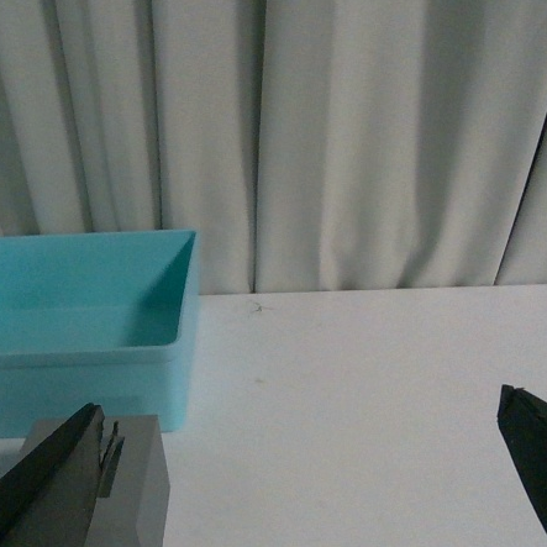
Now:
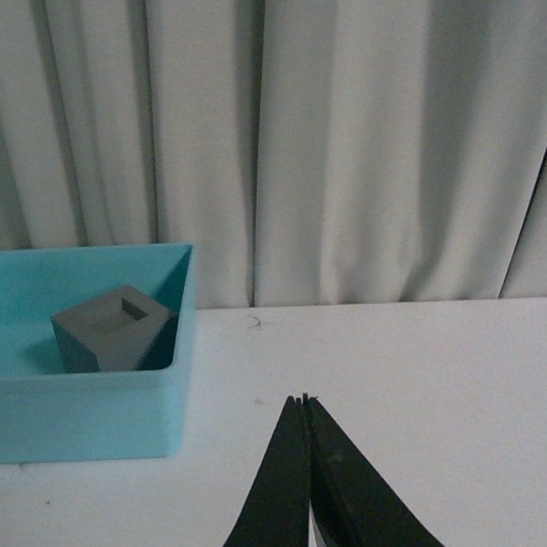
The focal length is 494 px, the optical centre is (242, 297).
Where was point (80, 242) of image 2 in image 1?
[87, 229]
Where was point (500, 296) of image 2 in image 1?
[495, 283]
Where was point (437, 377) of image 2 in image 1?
[432, 359]
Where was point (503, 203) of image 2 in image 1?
[497, 191]
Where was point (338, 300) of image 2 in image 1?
[337, 287]
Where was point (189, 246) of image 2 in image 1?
[192, 232]
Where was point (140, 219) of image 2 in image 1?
[145, 206]
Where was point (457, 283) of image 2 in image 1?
[453, 270]
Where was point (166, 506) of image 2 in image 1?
[169, 477]
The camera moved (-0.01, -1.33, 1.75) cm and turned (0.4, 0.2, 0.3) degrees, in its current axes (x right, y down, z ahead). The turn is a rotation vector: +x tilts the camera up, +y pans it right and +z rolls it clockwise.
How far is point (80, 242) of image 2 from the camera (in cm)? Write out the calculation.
Match in image 1: (87, 229)
Lens distortion: small
Without the rotation = (87, 229) rotated by (-0.4, -0.2, -0.3) degrees = (85, 233)
Parallax in y = 233 - 242 = -9 px, too small to triangulate
Depth by eye ~ 59.1 cm
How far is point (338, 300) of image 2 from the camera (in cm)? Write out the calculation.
Match in image 1: (337, 287)
Lens distortion: small
Without the rotation = (337, 287) rotated by (-0.4, -0.2, -0.3) degrees = (335, 290)
Parallax in y = 290 - 300 = -10 px
Pixels from centre = 290 - 297 = -7 px
Depth = (focal length * move down - pixels from centre * move ahead) / parallax = (494 * (-1.33) - (-7) * 1.75) / (-10) = (-657.02 - (-12.25)) / (-10) = -644.77 / (-10) = 64.5 cm
